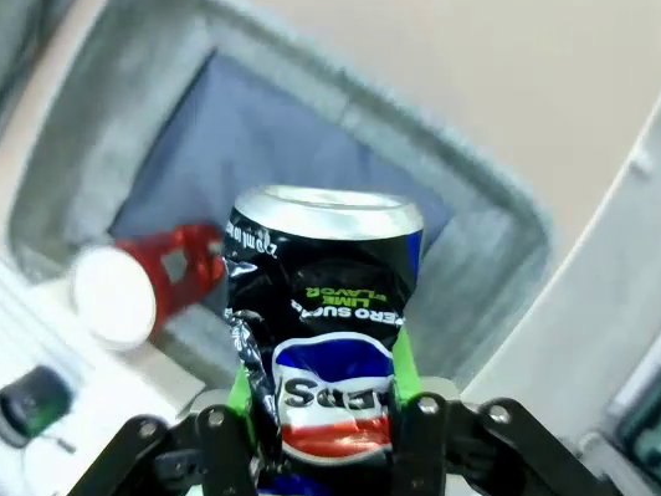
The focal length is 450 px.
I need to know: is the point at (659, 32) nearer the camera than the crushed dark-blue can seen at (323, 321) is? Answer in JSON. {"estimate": false}
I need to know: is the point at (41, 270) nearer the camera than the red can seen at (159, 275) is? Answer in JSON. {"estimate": false}
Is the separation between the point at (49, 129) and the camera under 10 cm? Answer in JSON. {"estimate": false}
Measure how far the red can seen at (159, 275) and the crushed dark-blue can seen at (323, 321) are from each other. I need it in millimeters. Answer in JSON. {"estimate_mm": 126}
